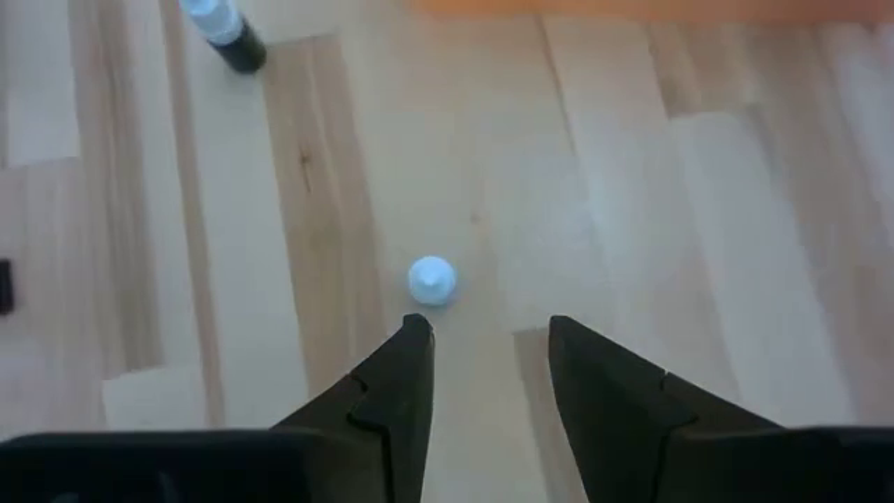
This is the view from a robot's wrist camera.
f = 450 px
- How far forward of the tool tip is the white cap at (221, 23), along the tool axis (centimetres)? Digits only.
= 9.9
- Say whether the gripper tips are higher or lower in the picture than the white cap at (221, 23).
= lower
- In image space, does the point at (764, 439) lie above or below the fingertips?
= below
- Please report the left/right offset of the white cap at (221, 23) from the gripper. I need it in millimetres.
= 99 to the left
